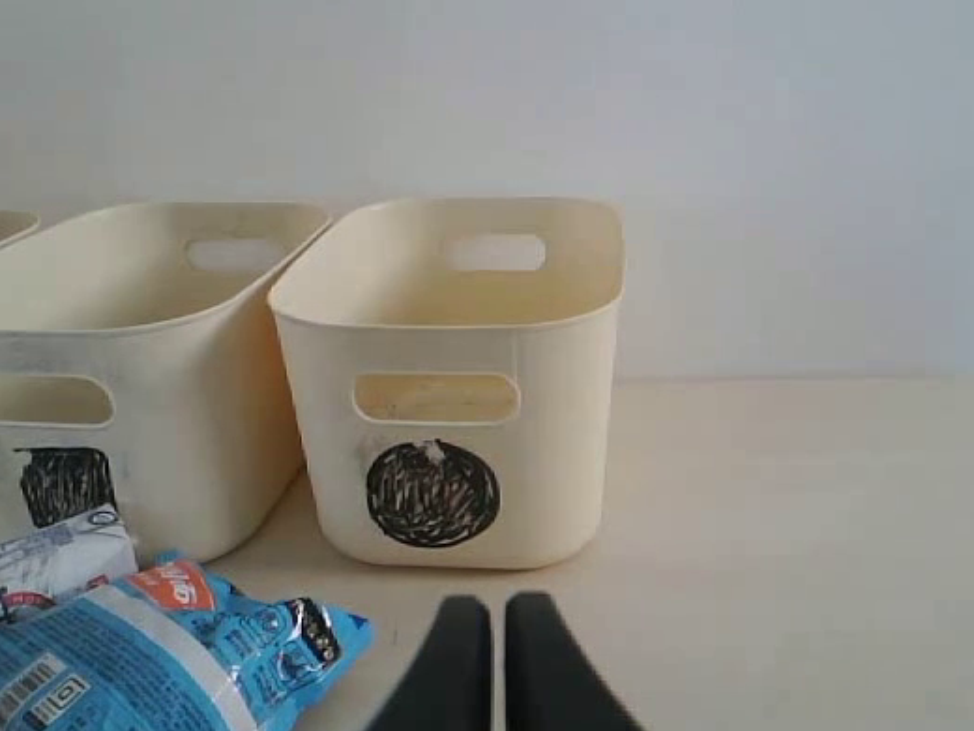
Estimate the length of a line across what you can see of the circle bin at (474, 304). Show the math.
Real size ≈ 15.5 cm
Edge pixels: (291, 384), (609, 384)
Size in pixels = 609 - 291 = 318 px
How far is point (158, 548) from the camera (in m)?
0.487
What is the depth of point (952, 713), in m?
0.391
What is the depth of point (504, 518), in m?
0.466
